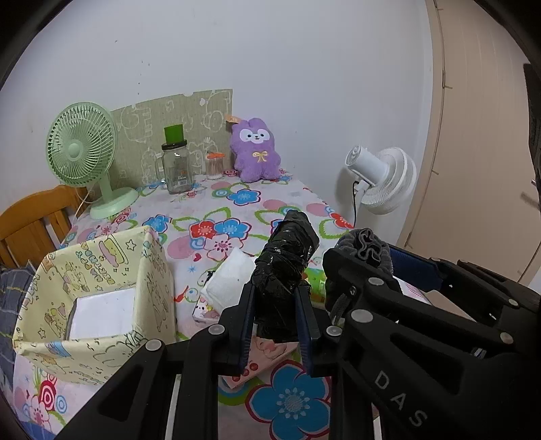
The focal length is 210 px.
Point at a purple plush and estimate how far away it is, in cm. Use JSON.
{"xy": [257, 152], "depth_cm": 54.8}
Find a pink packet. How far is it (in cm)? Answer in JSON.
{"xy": [267, 352], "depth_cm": 18.8}
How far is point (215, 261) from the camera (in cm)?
31.0
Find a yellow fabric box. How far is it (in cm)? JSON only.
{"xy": [101, 267], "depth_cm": 20.6}
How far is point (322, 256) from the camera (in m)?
0.322
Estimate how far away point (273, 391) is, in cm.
16.0
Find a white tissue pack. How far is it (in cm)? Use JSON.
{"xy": [227, 281], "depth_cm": 19.9}
